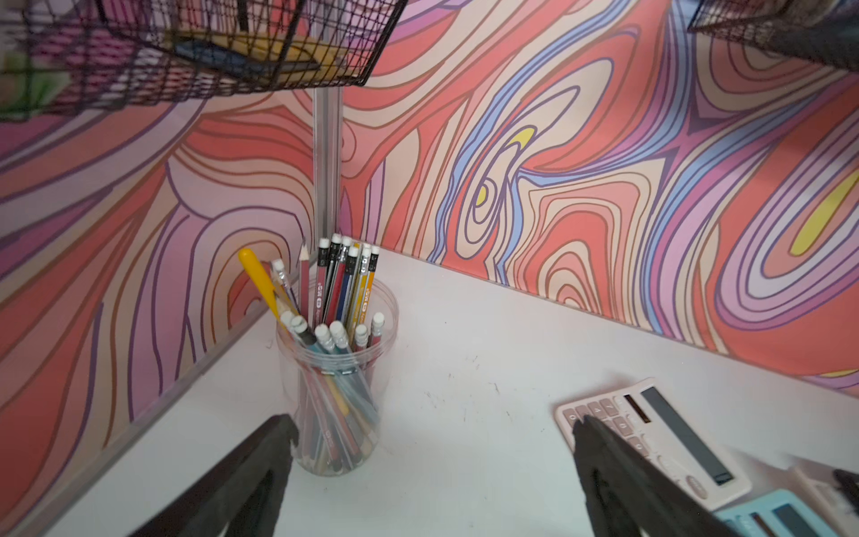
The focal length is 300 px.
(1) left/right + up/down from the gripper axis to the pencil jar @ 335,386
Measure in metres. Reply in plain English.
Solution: The alignment correction needed for the pencil jar @ 335,386 in gripper coordinates is 0.068 metres left and 0.081 metres down.
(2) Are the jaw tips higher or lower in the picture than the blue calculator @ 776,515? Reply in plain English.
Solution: In the picture, the jaw tips appear higher than the blue calculator @ 776,515.
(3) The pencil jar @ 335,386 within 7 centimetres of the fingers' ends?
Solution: no
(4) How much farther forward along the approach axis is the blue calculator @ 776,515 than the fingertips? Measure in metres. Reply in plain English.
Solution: The axial distance from the jaws to the blue calculator @ 776,515 is 0.089 metres.
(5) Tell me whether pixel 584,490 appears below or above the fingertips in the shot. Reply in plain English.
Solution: In the shot, pixel 584,490 is below the fingertips.
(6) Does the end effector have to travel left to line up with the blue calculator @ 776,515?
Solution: no
